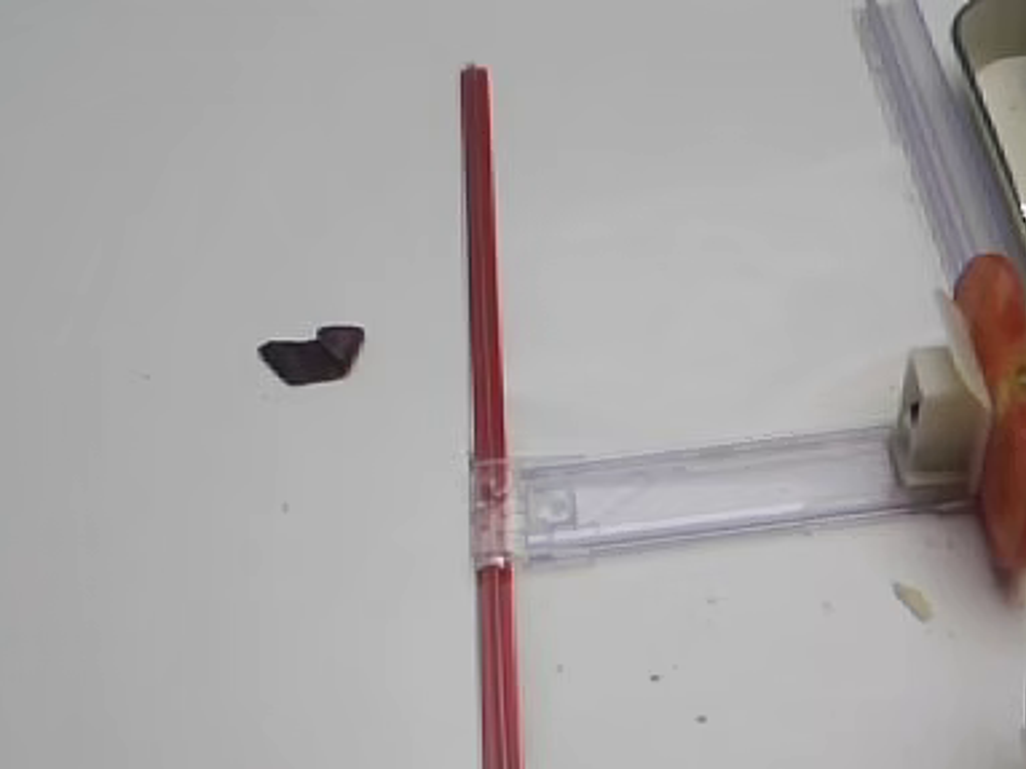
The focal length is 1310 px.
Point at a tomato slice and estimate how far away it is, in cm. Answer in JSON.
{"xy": [1021, 467], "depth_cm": 34.5}
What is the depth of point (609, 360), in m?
0.444
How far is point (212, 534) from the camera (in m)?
0.415
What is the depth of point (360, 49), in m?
0.550
